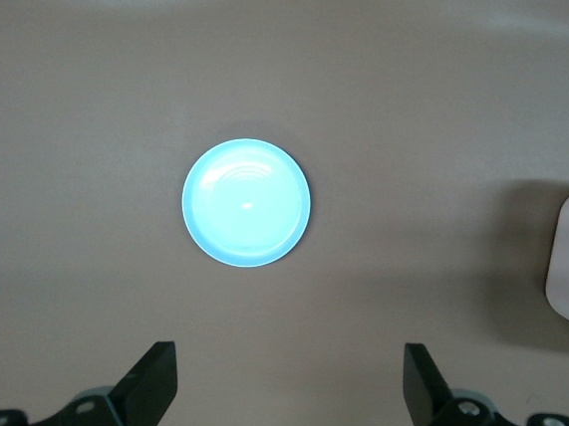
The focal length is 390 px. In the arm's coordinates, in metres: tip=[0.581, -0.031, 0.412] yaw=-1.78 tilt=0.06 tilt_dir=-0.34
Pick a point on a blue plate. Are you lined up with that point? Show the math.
Blue plate: pixel (246, 203)
Going straight down, the gripper lands at: (305, 251)
Gap right in the picture ~ -0.086 m
Gap up in the picture ~ 0.074 m
Picture right, in the arm's axes = (cos(yaw), sin(yaw)) = (cos(-1.78), sin(-1.78)) = (-0.208, -0.978)
Picture up, in the arm's axes = (-sin(yaw), cos(yaw)) = (0.978, -0.208)
Move = gap right * picture right + gap up * picture up = -0.086 * (-0.208, -0.978) + 0.074 * (0.978, -0.208) = (0.090, 0.069) m
Target = tip + move = (0.581, -0.031) + (0.090, 0.069) = (0.671, 0.038) m
Length of the move = sqrt(0.090**2 + 0.069**2) = 0.113 m
Lined up (within 0.02 m)? 0.113 >= 0.02, so no
